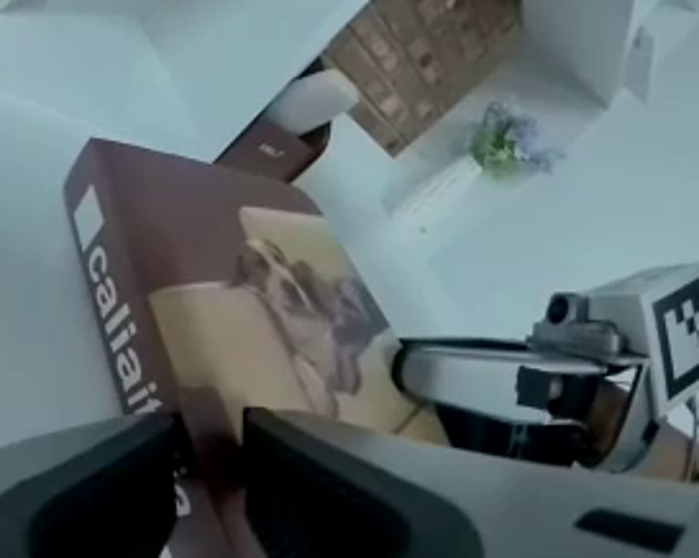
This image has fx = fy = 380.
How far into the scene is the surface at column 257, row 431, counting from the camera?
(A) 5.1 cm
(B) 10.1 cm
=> B
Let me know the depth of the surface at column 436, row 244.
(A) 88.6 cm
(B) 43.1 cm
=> A
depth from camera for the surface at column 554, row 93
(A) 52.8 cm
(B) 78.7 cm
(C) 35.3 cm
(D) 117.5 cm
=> B
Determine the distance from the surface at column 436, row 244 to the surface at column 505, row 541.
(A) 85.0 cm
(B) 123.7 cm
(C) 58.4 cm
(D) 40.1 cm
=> A
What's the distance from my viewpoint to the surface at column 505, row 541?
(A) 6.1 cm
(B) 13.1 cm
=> A
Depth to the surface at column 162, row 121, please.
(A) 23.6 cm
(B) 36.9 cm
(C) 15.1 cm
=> A
